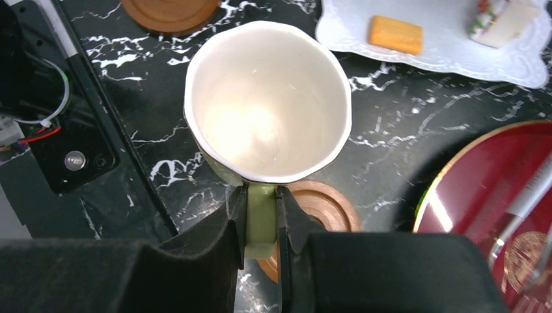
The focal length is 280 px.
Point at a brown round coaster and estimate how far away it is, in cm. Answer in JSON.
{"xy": [169, 16], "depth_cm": 29.2}
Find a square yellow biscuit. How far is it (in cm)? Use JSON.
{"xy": [397, 35], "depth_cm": 29.5}
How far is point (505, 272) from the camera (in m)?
0.29
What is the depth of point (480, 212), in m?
0.30
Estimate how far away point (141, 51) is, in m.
0.30
